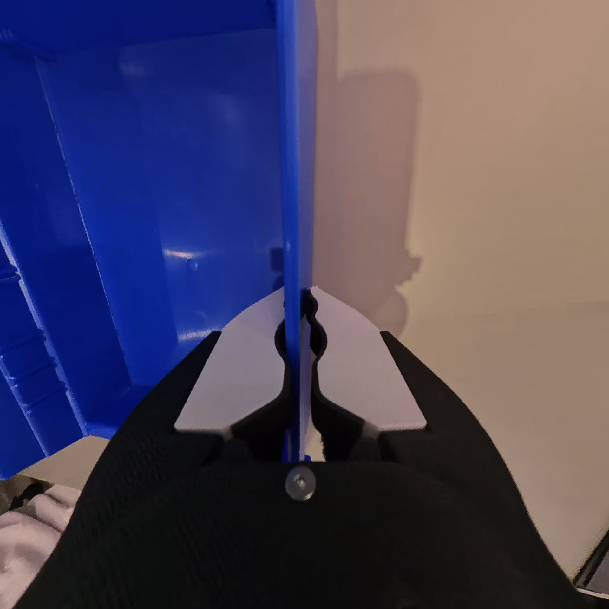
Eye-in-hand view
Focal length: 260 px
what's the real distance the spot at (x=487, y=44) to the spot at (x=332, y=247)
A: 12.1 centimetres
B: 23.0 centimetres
A
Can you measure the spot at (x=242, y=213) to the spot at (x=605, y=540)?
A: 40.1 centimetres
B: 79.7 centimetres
A
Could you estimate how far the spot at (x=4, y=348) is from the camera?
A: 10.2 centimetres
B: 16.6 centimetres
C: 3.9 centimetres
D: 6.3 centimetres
B
